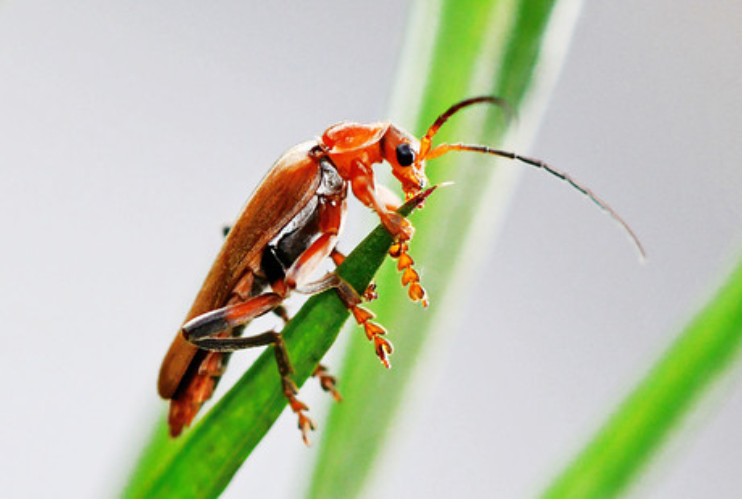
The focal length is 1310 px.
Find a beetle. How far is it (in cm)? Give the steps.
Position in the image: (308, 241)
Edge pixels: (158, 381), (487, 96)
Apparent size = sqrt((487 - 158)**2 + (381 - 96)**2) = 435 px
Physical size ~ 1.4 cm
Distance = focal length * physical size / apparent size = 1310 * 1.4 / 435 = 4.2 cm
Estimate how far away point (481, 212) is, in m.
0.03
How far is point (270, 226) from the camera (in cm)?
4.2
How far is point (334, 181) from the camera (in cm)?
4.3
